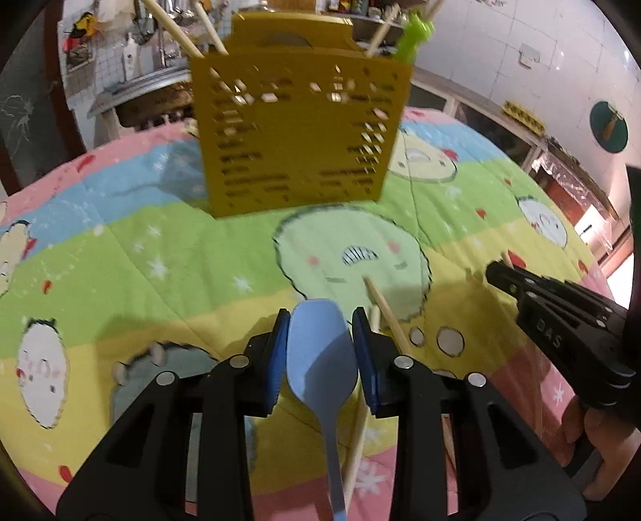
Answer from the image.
Quick one: depth of the surface at 398,385? (Unit: centimeters) Roughly is fine. -> 7 cm
Quick one: depth of the surface at 335,372? (Unit: centimeters) Roughly is fine. -> 9 cm
Quick one: depth of the surface at 445,84? (Unit: centimeters) Roughly is fine. -> 102 cm
Quick one: depth of the surface at 162,234? (Unit: centimeters) Roughly is fine. -> 17 cm
Quick one: depth of the surface at 168,287? (Unit: centimeters) Roughly is fine. -> 15 cm
